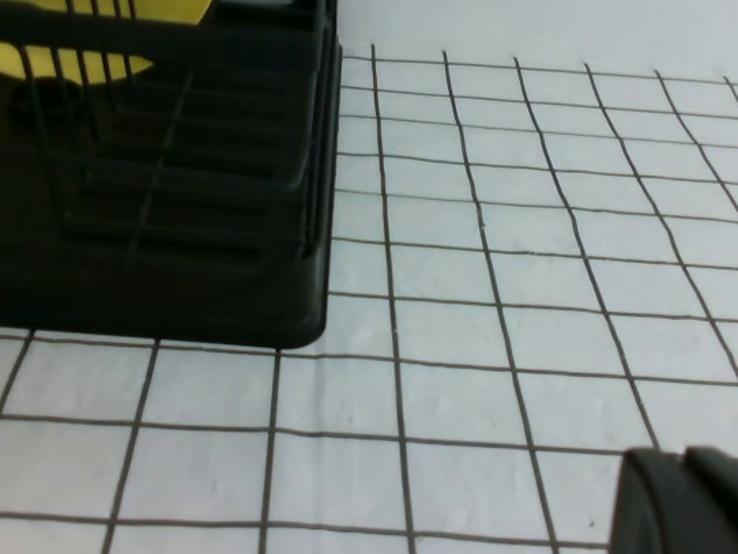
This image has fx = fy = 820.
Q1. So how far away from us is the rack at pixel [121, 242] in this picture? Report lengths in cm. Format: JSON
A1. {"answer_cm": 38.1}

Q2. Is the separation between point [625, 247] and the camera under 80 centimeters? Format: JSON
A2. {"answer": true}

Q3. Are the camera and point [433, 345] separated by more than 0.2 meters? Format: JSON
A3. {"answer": true}

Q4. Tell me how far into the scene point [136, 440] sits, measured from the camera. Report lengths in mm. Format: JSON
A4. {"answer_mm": 324}

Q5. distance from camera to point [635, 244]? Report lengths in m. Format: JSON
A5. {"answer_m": 0.463}

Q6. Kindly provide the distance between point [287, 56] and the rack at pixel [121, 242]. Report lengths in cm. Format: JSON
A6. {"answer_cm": 13.7}

